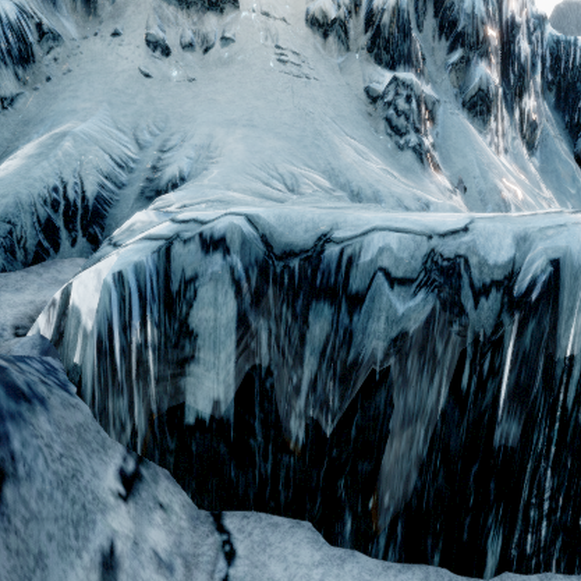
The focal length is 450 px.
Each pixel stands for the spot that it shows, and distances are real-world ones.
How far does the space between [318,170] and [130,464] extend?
8.20ft

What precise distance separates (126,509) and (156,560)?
198mm

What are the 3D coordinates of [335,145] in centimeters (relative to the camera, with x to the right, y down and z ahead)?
(40, -127, 384)

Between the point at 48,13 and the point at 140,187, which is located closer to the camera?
the point at 140,187

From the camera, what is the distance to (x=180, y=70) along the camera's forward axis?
425 centimetres

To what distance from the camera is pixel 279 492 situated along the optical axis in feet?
5.84

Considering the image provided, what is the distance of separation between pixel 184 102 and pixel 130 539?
3533 mm

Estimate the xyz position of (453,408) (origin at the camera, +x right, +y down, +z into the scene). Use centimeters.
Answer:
(59, 42, 159)

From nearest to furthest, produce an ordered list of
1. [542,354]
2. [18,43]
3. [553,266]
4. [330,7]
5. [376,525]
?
[553,266], [542,354], [376,525], [18,43], [330,7]

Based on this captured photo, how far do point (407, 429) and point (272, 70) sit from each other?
4.03m

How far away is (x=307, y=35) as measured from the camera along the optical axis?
497 cm

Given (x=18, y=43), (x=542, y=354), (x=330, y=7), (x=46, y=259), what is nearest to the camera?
(x=542, y=354)

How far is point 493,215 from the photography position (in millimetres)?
1675

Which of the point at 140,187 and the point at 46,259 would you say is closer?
the point at 46,259

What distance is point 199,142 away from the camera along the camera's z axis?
3401mm

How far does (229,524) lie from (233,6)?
5029mm

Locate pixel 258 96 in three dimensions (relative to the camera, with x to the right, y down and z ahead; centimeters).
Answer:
(-29, -183, 416)

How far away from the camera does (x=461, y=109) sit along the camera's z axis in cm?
590

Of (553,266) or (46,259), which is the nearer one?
(553,266)

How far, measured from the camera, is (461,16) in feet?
19.8

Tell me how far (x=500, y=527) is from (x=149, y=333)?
1.51 metres

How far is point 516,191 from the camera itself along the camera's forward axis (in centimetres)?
533

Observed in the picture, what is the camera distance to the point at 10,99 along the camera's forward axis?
352cm
